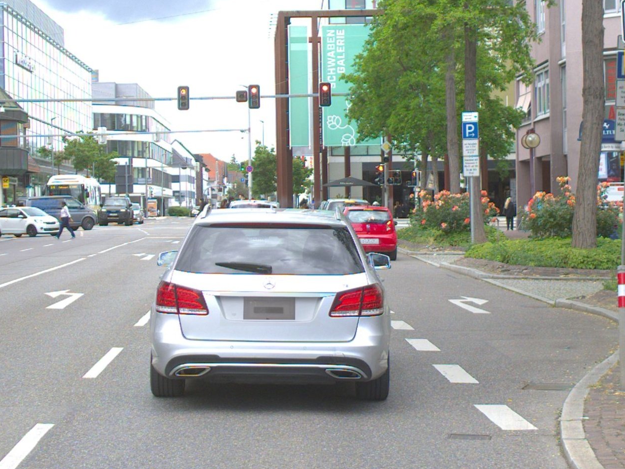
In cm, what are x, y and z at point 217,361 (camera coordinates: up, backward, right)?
(-89, -1192, -67)

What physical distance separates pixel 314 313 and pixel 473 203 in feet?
137

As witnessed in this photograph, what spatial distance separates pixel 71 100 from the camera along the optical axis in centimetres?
7363

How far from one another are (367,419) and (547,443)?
1.58 m

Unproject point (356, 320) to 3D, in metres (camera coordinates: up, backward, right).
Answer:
(-0.60, -12.04, 0.31)

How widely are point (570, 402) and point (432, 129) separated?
46916 mm

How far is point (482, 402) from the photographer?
13467 millimetres

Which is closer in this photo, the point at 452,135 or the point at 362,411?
the point at 362,411

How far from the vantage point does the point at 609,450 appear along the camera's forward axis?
10.6m

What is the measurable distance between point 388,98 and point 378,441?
52921mm

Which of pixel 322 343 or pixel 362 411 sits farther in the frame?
pixel 362 411

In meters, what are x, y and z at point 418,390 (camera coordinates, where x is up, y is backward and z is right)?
(-1.29, -14.15, 0.88)

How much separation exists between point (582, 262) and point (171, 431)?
77.7ft

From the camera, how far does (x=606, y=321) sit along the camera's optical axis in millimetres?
22141

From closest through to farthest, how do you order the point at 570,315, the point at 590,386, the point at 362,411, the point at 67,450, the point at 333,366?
the point at 67,450
the point at 333,366
the point at 362,411
the point at 590,386
the point at 570,315

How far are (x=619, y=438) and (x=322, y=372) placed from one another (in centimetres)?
212

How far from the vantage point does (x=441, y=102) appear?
2370 inches

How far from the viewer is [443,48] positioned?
5265 centimetres

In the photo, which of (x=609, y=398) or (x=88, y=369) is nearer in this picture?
(x=609, y=398)

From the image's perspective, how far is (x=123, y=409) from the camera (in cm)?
1265

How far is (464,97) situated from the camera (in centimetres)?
5717

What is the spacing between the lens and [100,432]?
37.2 ft

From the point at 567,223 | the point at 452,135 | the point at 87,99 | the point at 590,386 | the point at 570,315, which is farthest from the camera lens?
the point at 87,99
